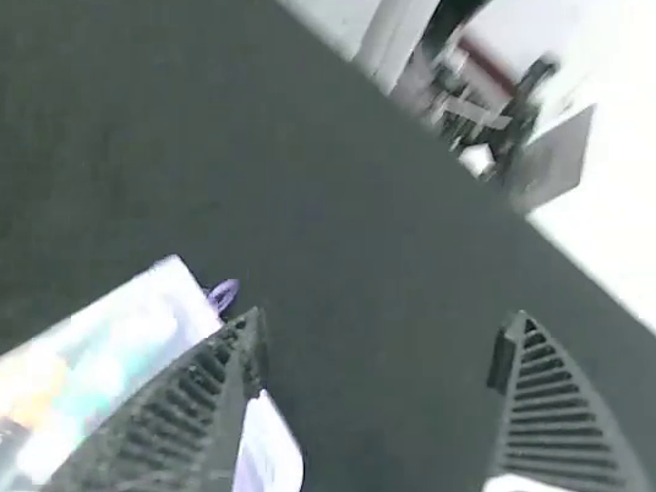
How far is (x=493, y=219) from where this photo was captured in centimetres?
39.8

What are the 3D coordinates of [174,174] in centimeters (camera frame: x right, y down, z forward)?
(-8.4, -3.9, 30.4)

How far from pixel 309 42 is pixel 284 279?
0.174 meters

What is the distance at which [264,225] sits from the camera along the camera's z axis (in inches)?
12.46

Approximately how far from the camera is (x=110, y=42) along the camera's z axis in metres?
0.317

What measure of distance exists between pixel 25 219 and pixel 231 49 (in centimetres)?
16.5

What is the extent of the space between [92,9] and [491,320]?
30.6 cm

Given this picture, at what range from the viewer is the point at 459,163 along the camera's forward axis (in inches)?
15.90

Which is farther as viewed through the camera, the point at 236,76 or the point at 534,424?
the point at 236,76

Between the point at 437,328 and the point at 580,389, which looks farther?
the point at 437,328

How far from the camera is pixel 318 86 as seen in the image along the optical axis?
14.67 inches

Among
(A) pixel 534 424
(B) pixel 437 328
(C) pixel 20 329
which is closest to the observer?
(A) pixel 534 424

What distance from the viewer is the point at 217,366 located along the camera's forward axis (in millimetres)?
117

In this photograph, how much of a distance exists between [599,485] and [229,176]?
266 millimetres

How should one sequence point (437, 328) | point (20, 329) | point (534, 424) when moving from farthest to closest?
1. point (437, 328)
2. point (20, 329)
3. point (534, 424)

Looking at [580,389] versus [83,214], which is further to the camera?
[83,214]

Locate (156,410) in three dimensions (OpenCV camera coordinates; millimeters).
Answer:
(-31, 29, 98)

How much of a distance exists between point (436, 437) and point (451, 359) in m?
0.048

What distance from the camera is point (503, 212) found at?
40.5cm

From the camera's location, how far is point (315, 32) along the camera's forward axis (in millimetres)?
388

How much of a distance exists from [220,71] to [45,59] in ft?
0.317

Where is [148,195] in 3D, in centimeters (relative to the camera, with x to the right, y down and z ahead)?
(-9.5, -2.7, 29.4)

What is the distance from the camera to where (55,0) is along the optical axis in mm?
312
